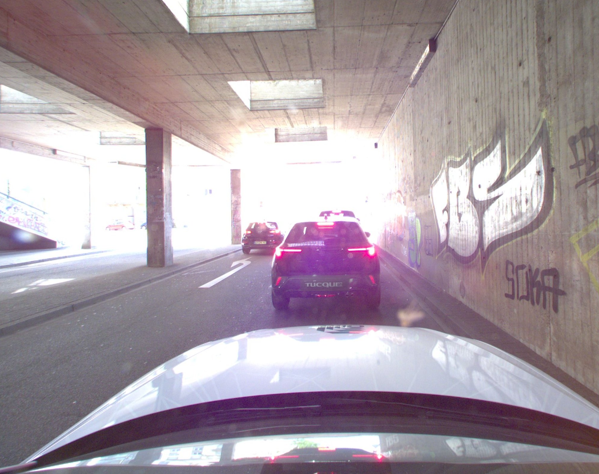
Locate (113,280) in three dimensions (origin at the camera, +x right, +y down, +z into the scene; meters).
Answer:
(-4.27, 0.96, 7.55)

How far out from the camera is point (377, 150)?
12991mm

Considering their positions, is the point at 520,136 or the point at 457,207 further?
the point at 457,207

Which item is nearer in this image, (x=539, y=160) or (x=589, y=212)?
(x=589, y=212)

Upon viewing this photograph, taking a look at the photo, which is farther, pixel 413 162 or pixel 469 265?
pixel 413 162

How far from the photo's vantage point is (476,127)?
3740 millimetres

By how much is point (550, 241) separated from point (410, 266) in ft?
17.6

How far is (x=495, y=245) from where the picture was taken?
11.1 ft

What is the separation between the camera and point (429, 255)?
6.11 m

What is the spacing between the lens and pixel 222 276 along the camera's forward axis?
312 inches

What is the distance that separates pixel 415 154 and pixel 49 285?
30.3ft

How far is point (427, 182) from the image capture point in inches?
239

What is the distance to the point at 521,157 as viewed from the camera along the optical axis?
2.80 metres

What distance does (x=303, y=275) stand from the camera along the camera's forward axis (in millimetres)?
4355

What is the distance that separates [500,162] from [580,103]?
1183 mm

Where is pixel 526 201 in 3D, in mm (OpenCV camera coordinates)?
(2433, -373, 2784)

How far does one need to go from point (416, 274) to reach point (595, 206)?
16.3 feet

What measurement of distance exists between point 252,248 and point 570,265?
10782mm

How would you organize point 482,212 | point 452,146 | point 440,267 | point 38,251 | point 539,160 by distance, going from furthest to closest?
point 38,251 > point 440,267 > point 452,146 > point 482,212 > point 539,160

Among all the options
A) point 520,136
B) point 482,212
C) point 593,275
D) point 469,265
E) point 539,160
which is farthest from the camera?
point 469,265

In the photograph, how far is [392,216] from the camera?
10015 millimetres

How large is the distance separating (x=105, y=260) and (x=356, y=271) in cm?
1178

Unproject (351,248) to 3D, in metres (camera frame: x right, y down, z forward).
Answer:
(0.84, 0.17, 4.45)
